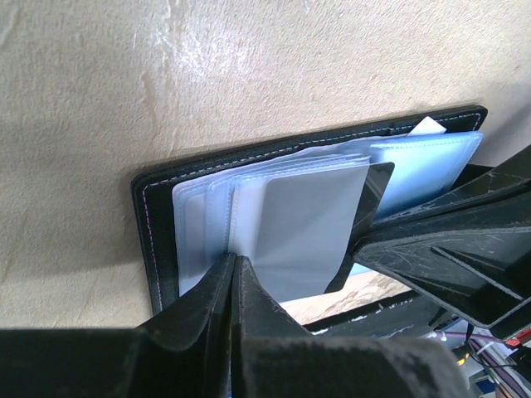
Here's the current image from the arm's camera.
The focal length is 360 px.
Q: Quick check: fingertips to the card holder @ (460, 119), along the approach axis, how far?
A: Around 52 millimetres to go.
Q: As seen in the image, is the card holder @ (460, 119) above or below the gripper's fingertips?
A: The card holder @ (460, 119) appears above the gripper's fingertips in the image.
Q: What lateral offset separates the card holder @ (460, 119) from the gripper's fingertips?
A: That's 101 millimetres right.
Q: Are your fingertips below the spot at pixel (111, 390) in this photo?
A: No.
